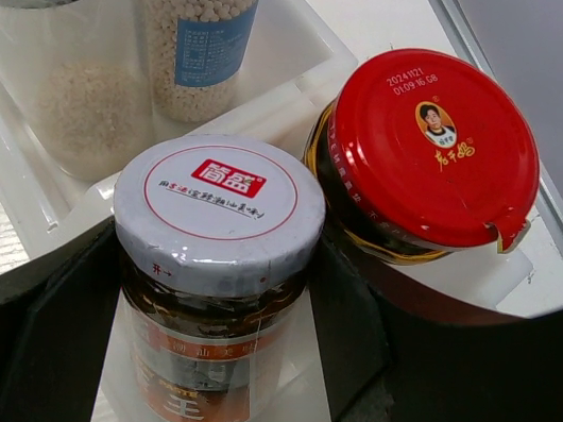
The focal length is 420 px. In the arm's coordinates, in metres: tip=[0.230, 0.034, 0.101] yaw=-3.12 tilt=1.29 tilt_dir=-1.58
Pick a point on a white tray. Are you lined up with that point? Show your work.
White tray: at (308, 36)
Going straight down, the gripper lands at: (216, 227)
Offset right in the picture ≈ 0.071 m
Offset up in the picture ≈ 0.176 m
Picture right, in the arm's axes = (cos(yaw), sin(yaw)) = (cos(-3.12), sin(-3.12)) = (-1.000, -0.022)
Picture up, in the arm's axes = (-sin(yaw), cos(yaw)) = (0.022, -1.000)
Move = offset right · picture right + offset up · picture up = 0.071 · (-1.000, -0.022) + 0.176 · (0.022, -1.000) = (-0.067, -0.178) m
Goal = tip + move = (0.230, 0.034) + (-0.067, -0.178) = (0.163, -0.144) m
Length of the move = √((-0.067)² + (-0.178)²) = 0.190 m
Lined up (within 0.02 m)? 0.190 ≥ 0.02, so no
